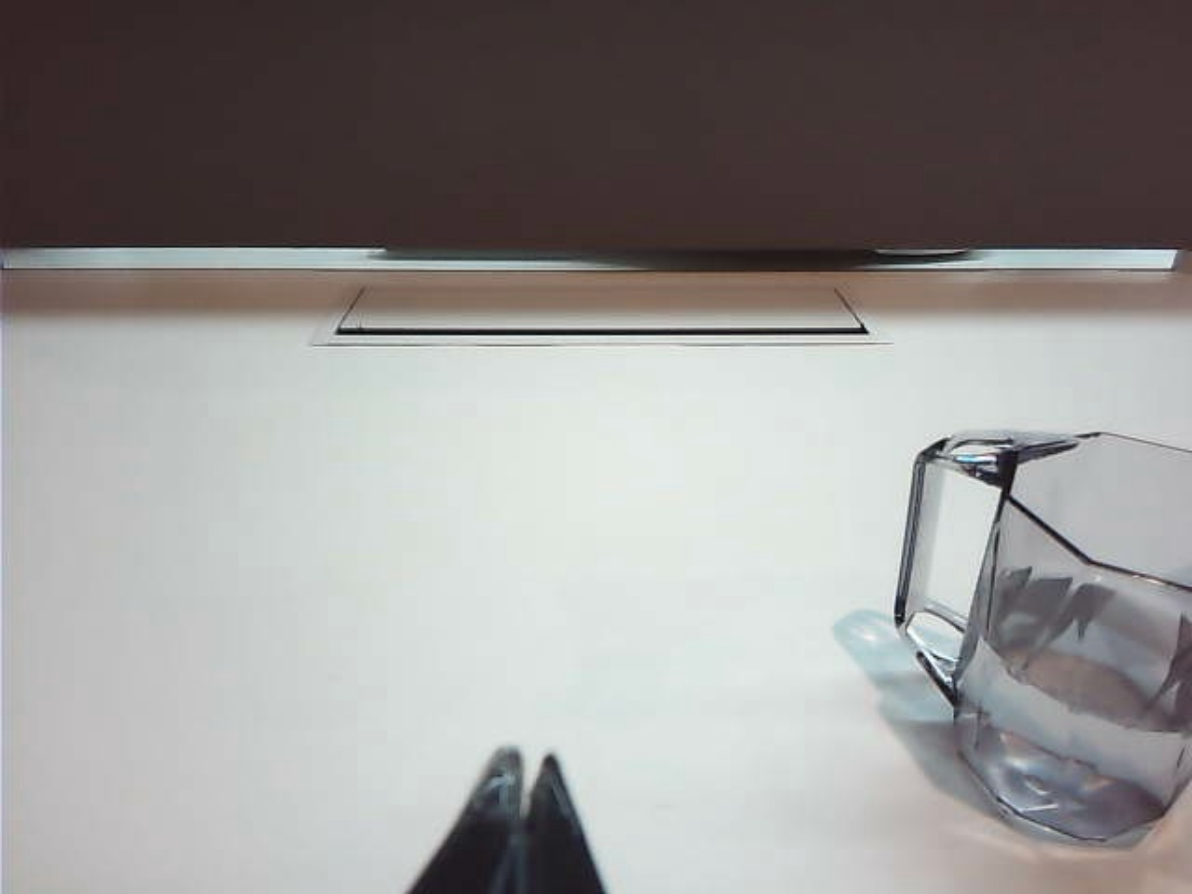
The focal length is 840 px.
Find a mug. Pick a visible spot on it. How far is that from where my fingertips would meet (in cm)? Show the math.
Where the fingertips would meet: at (529, 788), depth ≈ 9.5 cm
Mug: at (1071, 636), depth ≈ 22.3 cm
Ahead = object depth - fingertip depth = 22.3 - 9.5 = 12.8 cm
Right of the fingertips ≈ 13.0 cm
Down from the fingertips ≈ 1.1 cm
Straight-line distance = √(ahead² + right² + down²) = √(12.8² + 13.0² + 1.1²) = 18.3 cm
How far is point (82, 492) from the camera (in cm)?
42.1
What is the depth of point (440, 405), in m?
0.503
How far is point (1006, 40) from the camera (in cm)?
60.6
